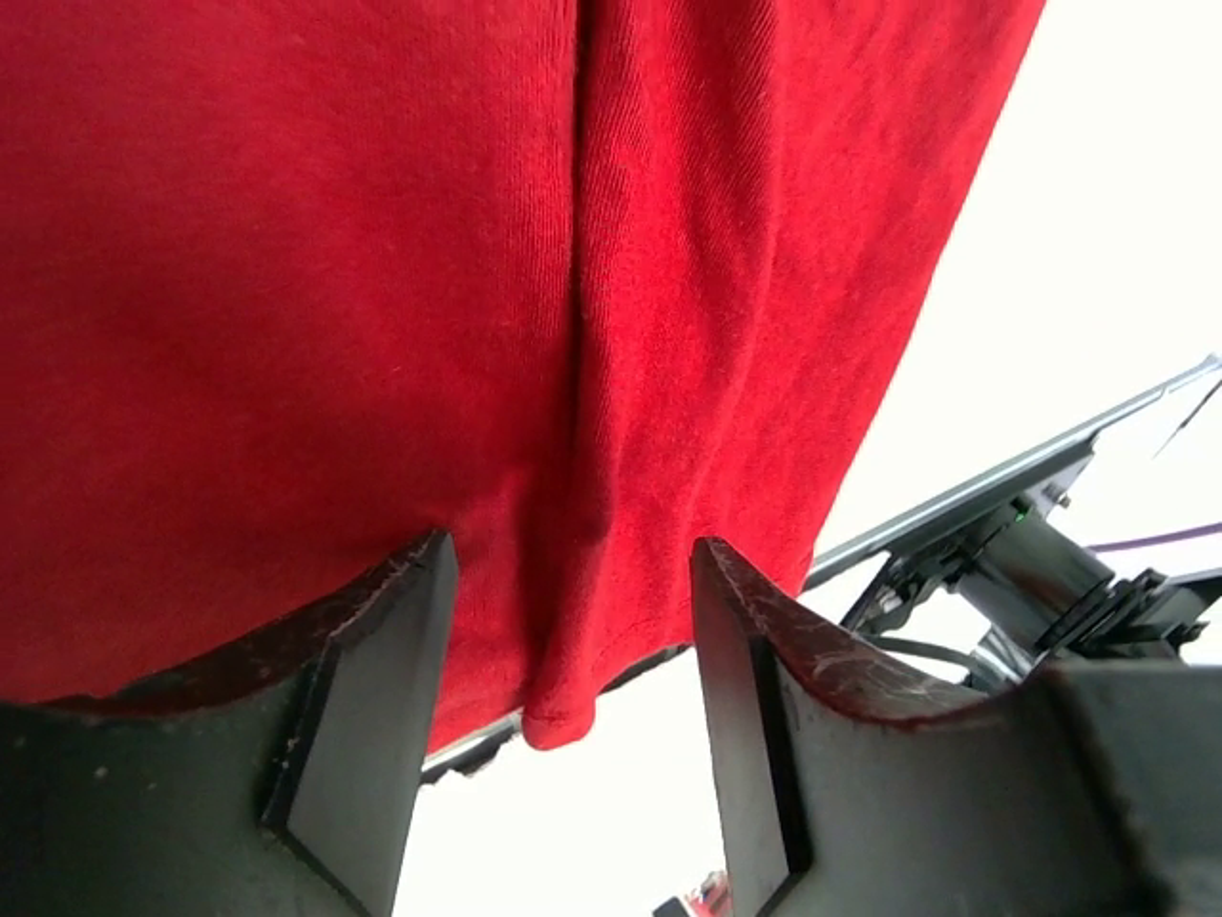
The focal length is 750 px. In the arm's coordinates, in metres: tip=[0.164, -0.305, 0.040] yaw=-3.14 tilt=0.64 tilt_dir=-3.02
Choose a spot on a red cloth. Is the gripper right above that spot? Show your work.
Red cloth: at (554, 281)
Spot straight below the gripper: (534, 509)
Gap right in the image ~ 0.007 m
Gap up in the image ~ 0.052 m
Image right, in the arm's axes = (cos(yaw), sin(yaw)) = (cos(-3.14), sin(-3.14)) = (-1.000, -0.002)
Image up, in the arm's axes = (-sin(yaw), cos(yaw)) = (0.002, -1.000)
Move = gap right * image right + gap up * image up = 0.007 * (-1.000, -0.002) + 0.052 * (0.002, -1.000) = (-0.007, -0.052) m
Target = tip + move = (0.164, -0.305) + (-0.007, -0.052) = (0.157, -0.357) m
Distance to move = sqrt((-0.007)**2 + (-0.052)**2) = 0.052 m
Lined up (within 0.02 m)? 0.052 >= 0.02, so no
